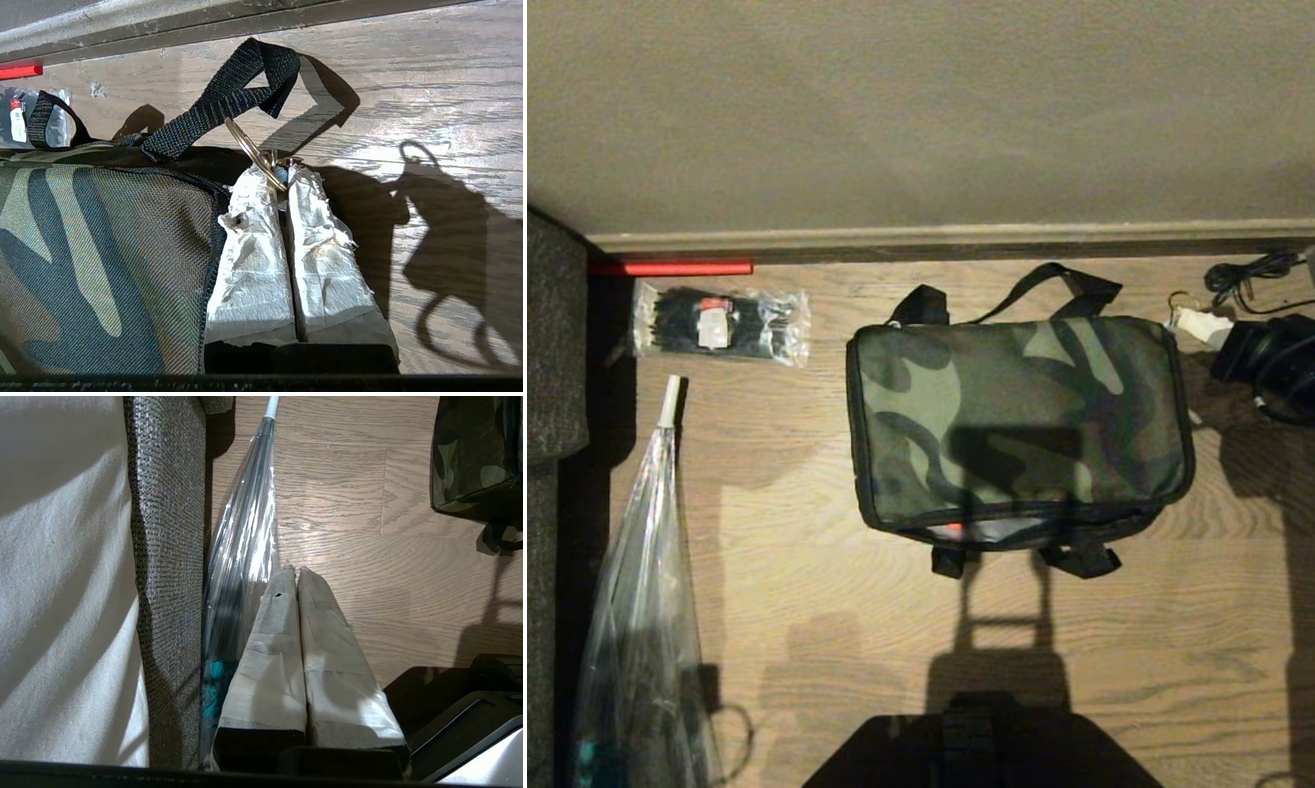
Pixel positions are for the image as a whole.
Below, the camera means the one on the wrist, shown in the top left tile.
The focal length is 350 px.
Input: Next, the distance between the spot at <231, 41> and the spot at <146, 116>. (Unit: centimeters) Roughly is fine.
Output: approximately 14 centimeters
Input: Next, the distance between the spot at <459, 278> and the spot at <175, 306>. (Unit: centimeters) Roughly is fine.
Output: approximately 19 centimeters
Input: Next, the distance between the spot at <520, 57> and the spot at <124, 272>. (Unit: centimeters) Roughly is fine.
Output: approximately 25 centimeters
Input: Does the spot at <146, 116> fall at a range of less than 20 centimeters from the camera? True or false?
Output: false
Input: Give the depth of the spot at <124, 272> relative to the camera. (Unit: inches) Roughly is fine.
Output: approximately 6 inches
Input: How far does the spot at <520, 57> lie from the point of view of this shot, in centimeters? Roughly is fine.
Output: approximately 21 centimeters
